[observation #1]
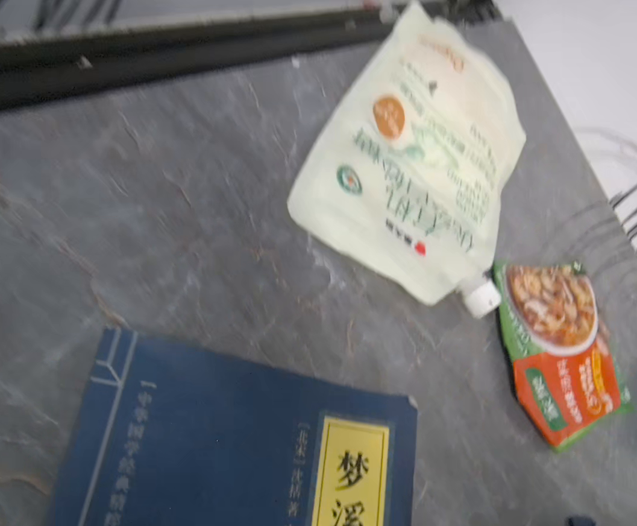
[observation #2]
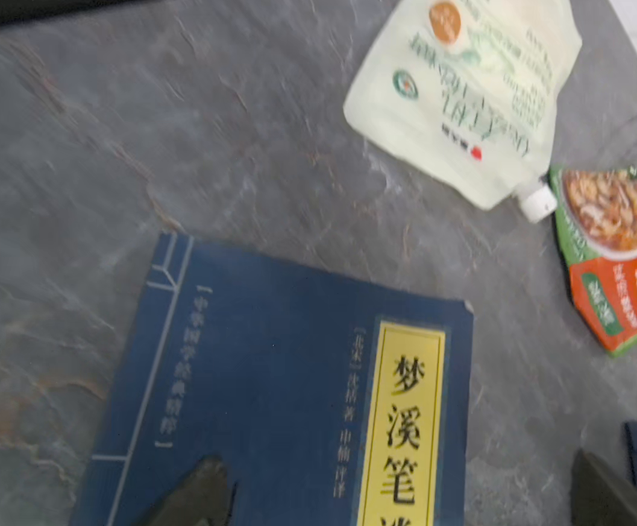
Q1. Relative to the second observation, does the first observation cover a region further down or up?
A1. up

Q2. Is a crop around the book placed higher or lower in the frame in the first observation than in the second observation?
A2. lower

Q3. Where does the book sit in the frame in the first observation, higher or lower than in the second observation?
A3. lower

